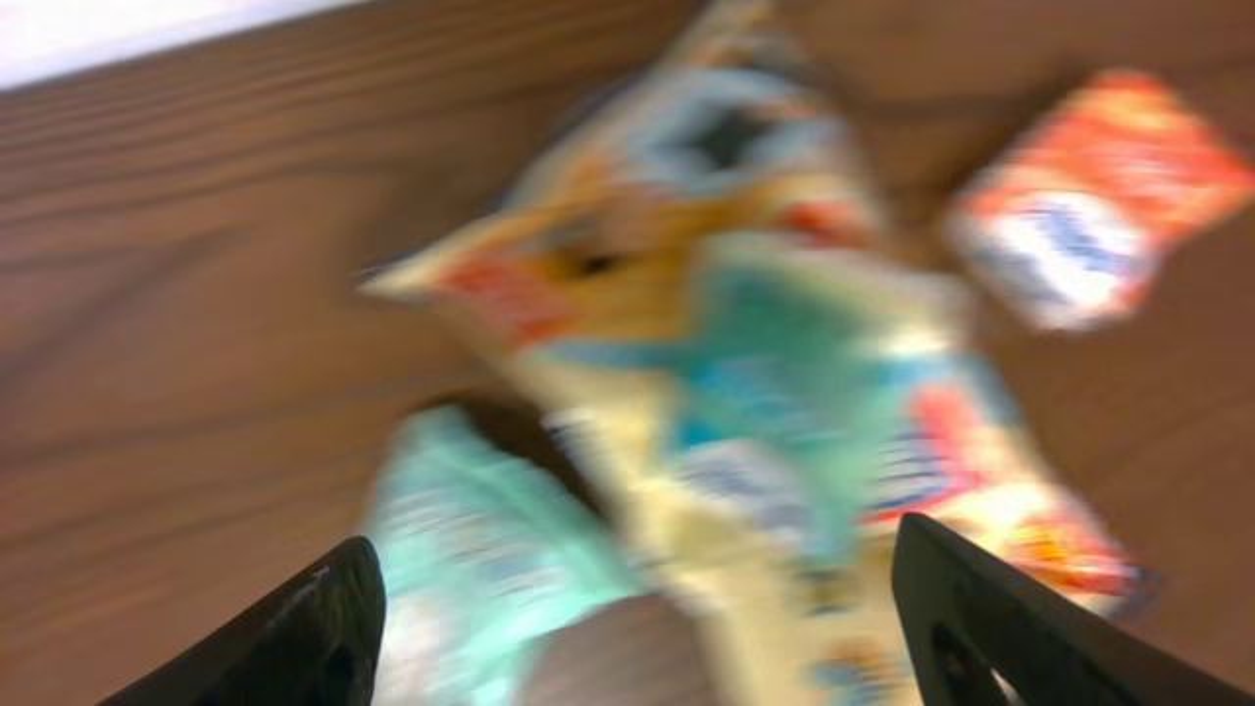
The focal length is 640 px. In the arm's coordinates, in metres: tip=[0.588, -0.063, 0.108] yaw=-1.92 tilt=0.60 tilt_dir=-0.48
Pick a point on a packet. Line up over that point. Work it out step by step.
Packet: at (502, 567)
Where the gripper would land: (591, 516)
Gap right in the image ≈ -0.027 m
Gap up in the image ≈ -0.014 m
Image right, in the arm's axes = (cos(yaw), sin(yaw)) = (cos(-1.92), sin(-1.92)) = (-0.342, -0.940)
Image up, in the arm's axes = (-sin(yaw), cos(yaw)) = (0.940, -0.342)
Move = gap right × image right + gap up × image up = -0.027 × (-0.342, -0.940) + (-0.014) × (0.940, -0.342) = (-0.004, 0.030) m
Target = tip + move = (0.588, -0.063) + (-0.004, 0.030) = (0.584, -0.033) m
Distance to move = √((-0.004)² + 0.030²) = 0.030 m
Lined up before moving (within 0.02 m)? 0.030 ≥ 0.02, so no
